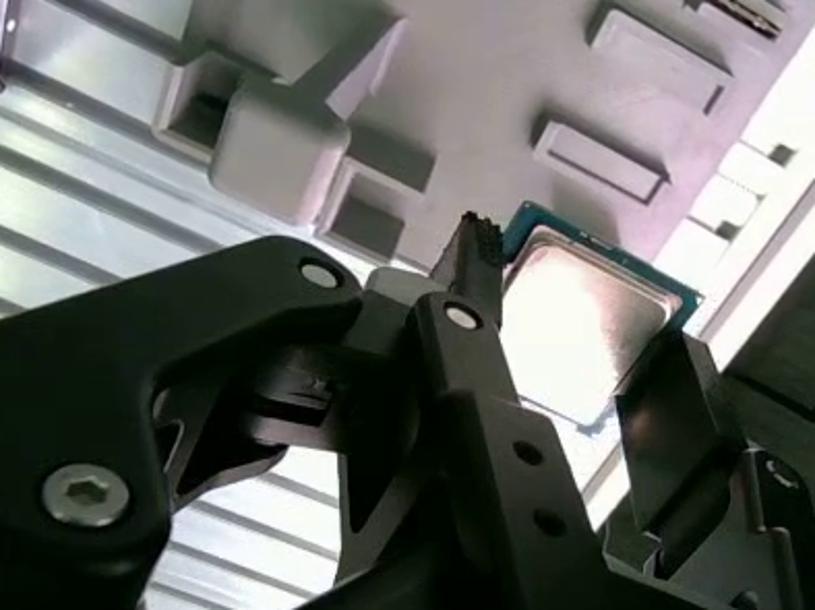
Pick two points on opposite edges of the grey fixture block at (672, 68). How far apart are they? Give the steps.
True span ≈ 5.6 cm
Opposite edges: (597, 25), (721, 96)
Apparent span = √((721 - 597)² + (96 - 25)²) = 143 px
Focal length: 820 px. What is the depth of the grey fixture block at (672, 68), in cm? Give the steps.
Distance from the camera = focal length × true span / apparent span = 820 × 5.6 / 143 = 32.1 cm
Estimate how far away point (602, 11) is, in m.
0.315
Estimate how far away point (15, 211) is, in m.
0.375
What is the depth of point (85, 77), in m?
0.341
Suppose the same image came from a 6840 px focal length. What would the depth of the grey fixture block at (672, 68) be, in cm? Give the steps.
Distance from the camera = focal length × true span / apparent span = 6840 × 5.6 / 143 = 267.9 cm
